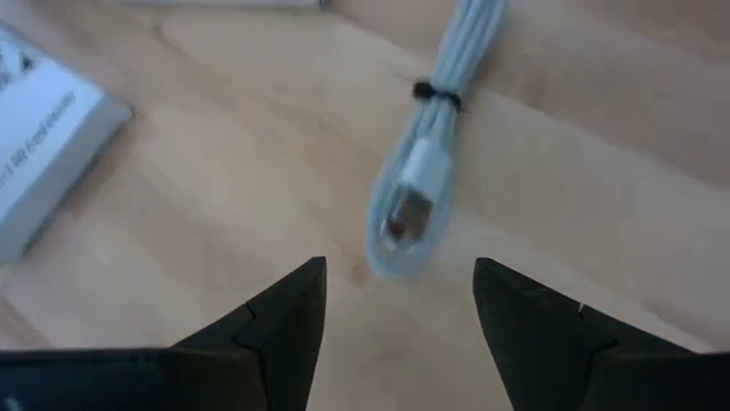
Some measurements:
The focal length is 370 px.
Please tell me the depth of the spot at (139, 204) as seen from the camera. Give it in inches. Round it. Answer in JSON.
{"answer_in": 7}
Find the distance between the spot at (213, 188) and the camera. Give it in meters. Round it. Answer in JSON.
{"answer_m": 0.18}
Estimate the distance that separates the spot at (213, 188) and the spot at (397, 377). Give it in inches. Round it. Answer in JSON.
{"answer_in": 5}
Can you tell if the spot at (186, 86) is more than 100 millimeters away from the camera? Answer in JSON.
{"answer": true}
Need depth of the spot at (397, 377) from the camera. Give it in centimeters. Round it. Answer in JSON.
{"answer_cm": 14}
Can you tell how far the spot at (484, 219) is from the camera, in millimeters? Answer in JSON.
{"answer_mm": 150}
